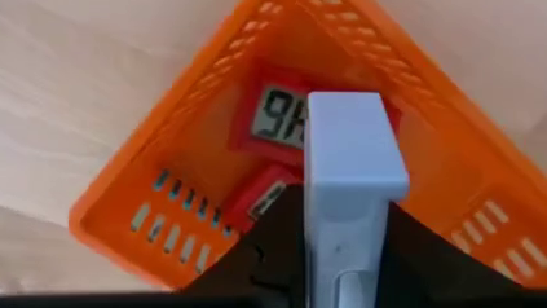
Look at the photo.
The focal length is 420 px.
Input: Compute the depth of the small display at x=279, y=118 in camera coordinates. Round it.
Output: Somewhere near 17 cm.
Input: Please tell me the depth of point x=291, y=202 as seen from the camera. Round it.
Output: Its depth is about 9 cm.
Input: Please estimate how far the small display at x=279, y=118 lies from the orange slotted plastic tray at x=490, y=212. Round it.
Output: Somewhere around 10 cm.
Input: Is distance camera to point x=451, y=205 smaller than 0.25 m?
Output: Yes.
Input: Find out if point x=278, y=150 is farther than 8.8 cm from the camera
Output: Yes.
